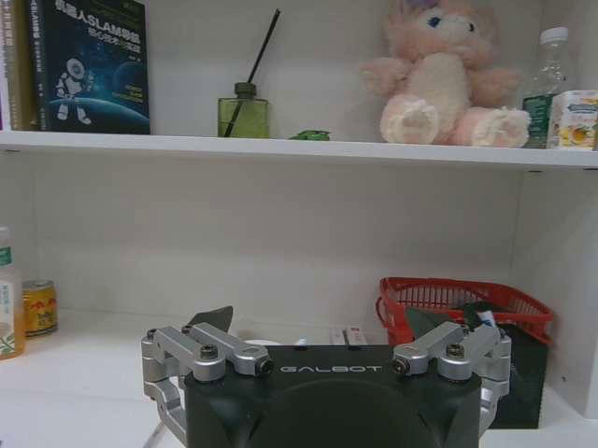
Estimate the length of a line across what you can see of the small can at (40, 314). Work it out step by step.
True size: about 9.5 cm
Edge pixels: (38, 280), (42, 334)
Apparent size = sqrt((42 - 38)^2 + (334 - 280)^2) = 54 px
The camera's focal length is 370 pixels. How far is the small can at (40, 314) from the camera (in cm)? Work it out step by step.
Depth = focal length * true size / apparent size = 370 * 9.5 / 54 = 65.1 cm
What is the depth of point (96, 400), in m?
0.456
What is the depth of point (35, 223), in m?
0.762
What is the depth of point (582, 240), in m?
0.507
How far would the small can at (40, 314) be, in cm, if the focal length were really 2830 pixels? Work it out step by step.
Depth = focal length * true size / apparent size = 2830 * 9.5 / 54 = 497.9 cm
